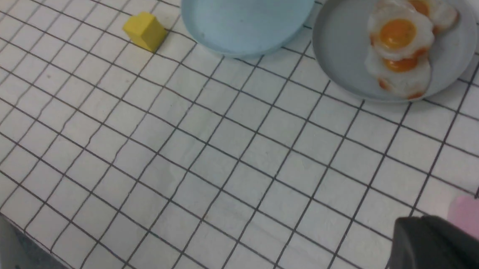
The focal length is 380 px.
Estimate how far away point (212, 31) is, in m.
0.53
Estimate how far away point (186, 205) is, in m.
0.44
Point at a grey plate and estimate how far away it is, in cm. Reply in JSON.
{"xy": [341, 40], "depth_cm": 48.2}
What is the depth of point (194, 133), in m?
0.47
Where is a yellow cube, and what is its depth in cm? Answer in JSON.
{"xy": [145, 31], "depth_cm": 50.9}
